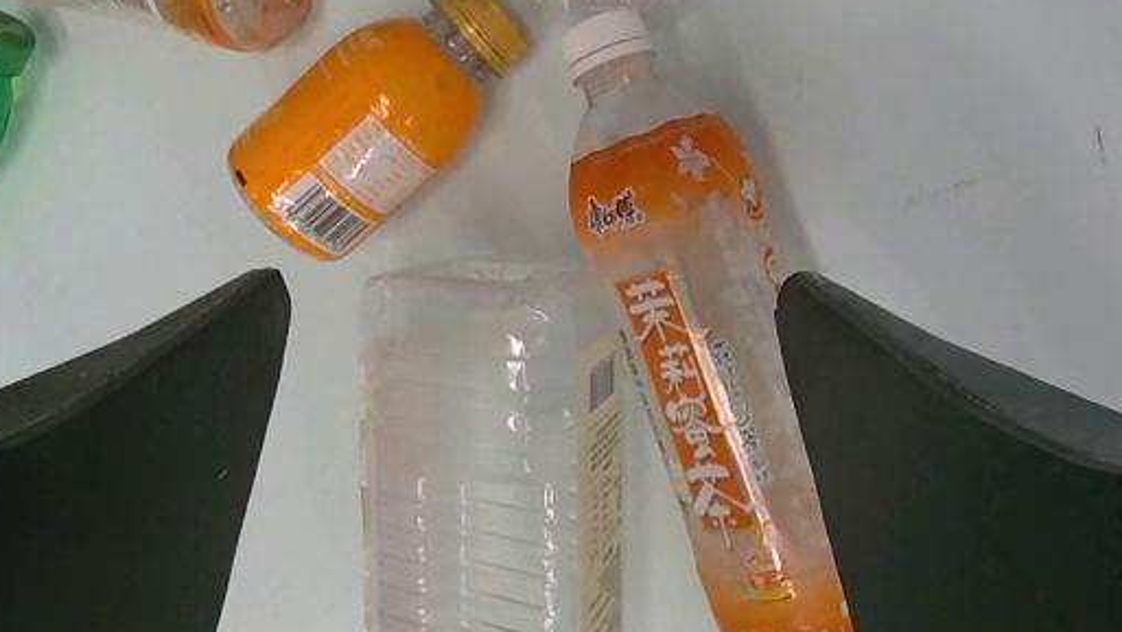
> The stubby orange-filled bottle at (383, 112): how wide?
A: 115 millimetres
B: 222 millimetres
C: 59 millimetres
C
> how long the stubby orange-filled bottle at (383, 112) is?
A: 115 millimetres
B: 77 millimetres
A
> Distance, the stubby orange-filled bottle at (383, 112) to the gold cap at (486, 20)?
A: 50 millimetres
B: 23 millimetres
A
